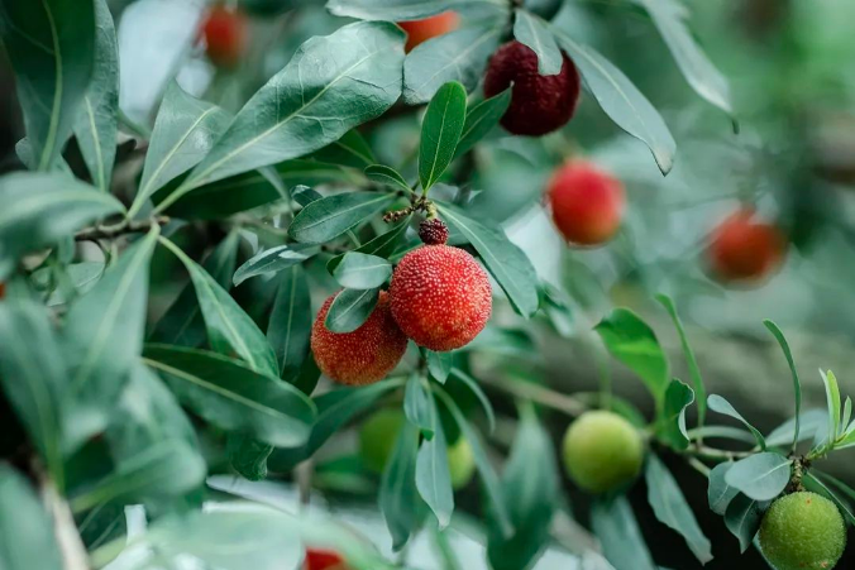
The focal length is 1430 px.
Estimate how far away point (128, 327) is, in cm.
26.1
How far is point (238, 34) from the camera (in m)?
0.581
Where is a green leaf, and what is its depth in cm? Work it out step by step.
Pixel: (309, 103)
Edges: (159, 206), (402, 37)
Size in pixels = sqrt((402 - 159)^2 + (206 - 37)^2) = 296 px
Real size: about 6.6 cm
Depth = focal length * real size / size in pixels = 1430 * 6.6 / 296 = 31.9 cm
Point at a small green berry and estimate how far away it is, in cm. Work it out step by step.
Pixel: (602, 451)
Edges: (578, 418), (626, 483)
Size in pixels = sqrt((626 - 578)^2 + (483 - 418)^2) = 81 px
Real size: about 2.4 cm
Depth = focal length * real size / size in pixels = 1430 * 2.4 / 81 = 42.4 cm
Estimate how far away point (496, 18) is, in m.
0.384
